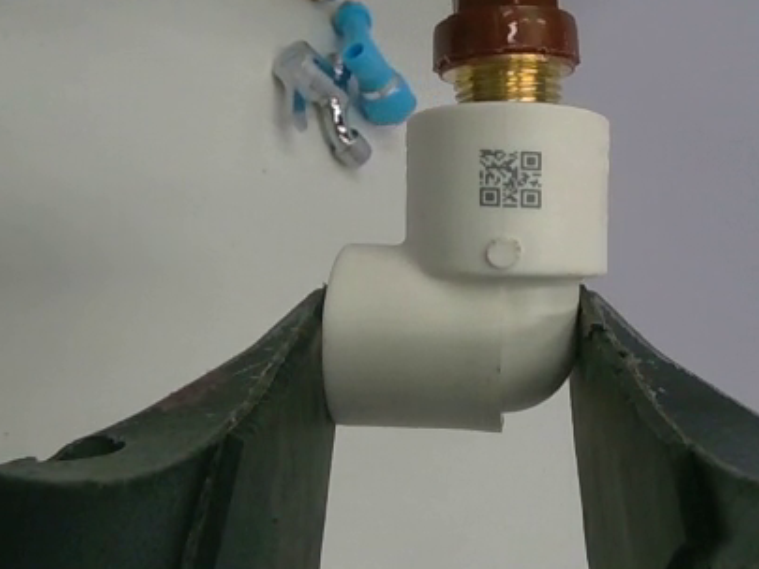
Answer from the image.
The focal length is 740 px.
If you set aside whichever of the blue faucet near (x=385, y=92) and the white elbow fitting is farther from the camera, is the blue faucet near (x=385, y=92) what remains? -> no
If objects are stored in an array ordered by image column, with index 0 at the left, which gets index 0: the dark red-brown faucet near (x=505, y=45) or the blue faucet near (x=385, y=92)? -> the blue faucet
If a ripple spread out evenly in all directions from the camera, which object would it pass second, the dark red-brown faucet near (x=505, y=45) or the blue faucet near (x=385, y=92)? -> the blue faucet
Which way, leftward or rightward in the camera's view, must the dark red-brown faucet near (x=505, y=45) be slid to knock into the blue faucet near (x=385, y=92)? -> leftward
